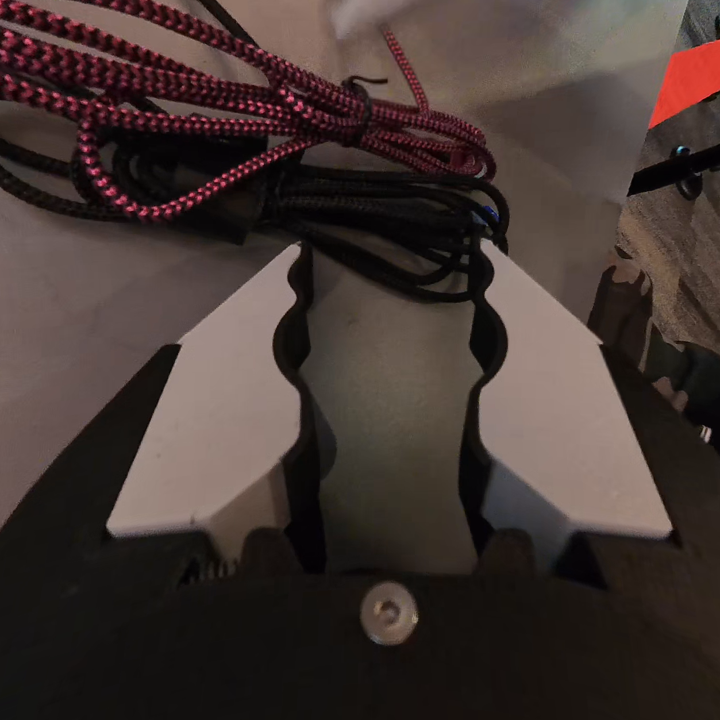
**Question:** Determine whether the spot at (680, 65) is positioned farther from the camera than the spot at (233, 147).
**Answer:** Yes.

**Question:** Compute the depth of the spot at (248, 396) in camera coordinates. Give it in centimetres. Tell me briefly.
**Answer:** Roughly 8.4 cm.

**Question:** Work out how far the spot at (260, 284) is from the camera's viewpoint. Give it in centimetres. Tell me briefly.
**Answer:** It's 11.0 cm away.

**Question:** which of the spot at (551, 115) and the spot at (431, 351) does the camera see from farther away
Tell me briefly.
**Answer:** It would be the spot at (551, 115).

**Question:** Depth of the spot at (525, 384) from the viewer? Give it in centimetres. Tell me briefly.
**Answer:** Depth: 8.2 cm.

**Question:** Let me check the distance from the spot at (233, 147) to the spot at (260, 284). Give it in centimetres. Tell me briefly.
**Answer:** Approximately 4.1 cm.

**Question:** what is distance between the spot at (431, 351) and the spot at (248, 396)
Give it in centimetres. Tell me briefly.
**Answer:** Around 10.9 cm, point to point.

